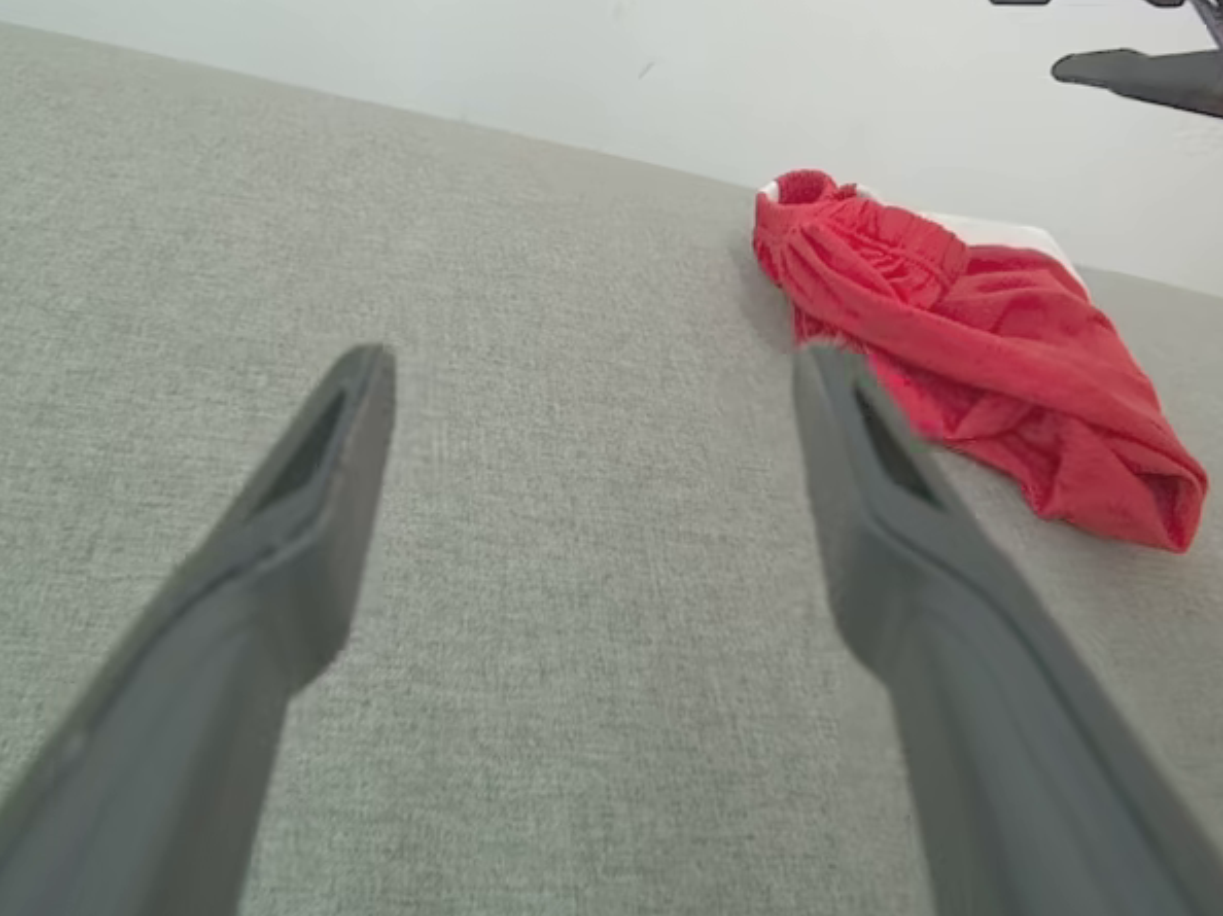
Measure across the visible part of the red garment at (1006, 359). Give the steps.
Physical size ≈ 17.6 cm
Edge pixels: (762, 196), (1203, 492)
Size in pixels = √((1203 − 762)² + (492 − 196)²) = 531 px
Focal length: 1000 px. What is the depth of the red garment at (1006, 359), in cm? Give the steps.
Distance = focal length × physical size / size in pixels = 1000 × 17.6 / 531 = 33.1 cm
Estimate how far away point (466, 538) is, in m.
0.240
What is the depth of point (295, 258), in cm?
31.3
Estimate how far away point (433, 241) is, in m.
0.348
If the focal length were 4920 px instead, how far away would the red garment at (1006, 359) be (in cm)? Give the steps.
Distance = focal length × physical size / size in pixels = 4920 × 17.6 / 531 = 163.1 cm
